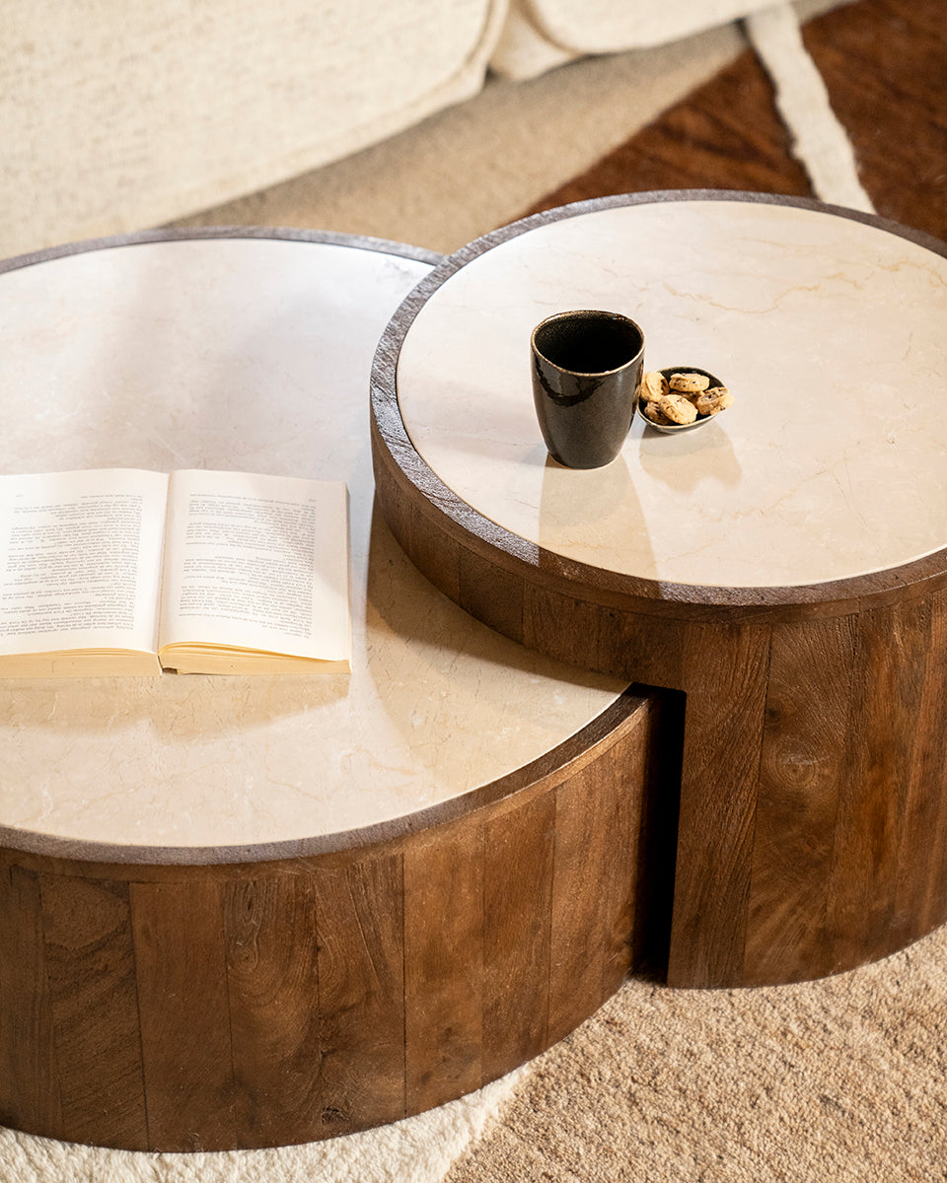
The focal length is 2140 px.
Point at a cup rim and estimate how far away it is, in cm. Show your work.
Position in the image: (587, 313)
Opposite edges: (529, 336), (643, 338)
Apparent size = √((643 − 529)² + (338 − 336)²) = 114 px
True size ≈ 8.0 cm
Depth = focal length × true size ÷ apparent size = 2140 × 8.0 ÷ 114 = 150.2 cm
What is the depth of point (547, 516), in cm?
148.1
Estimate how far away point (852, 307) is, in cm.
166.4
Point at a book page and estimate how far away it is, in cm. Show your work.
Position in the image: (256, 563)
Opposite edges: (170, 516), (347, 615)
Apparent size = √((347 − 170)² + (615 − 516)²) = 203 px
True size ≈ 14.6 cm
Depth = focal length × true size ÷ apparent size = 2140 × 14.6 ÷ 203 = 153.9 cm
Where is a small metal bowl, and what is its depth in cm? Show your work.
Position in the image: (698, 419)
Opposite edges: (661, 431), (708, 371)
Apparent size = √((708 − 661)² + (431 − 371)²) = 76 px
True size ≈ 5.5 cm
Depth = focal length × true size ÷ apparent size = 2140 × 5.5 ÷ 76 = 154.9 cm
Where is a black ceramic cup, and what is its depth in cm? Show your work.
Position in the image: (586, 383)
Opposite edges: (580, 467), (590, 310)
Apparent size = √((590 − 580)² + (467 − 310)²) = 157 px
True size ≈ 11.0 cm
Depth = focal length × true size ÷ apparent size = 2140 × 11.0 ÷ 157 = 149.9 cm
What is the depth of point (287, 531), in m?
1.567
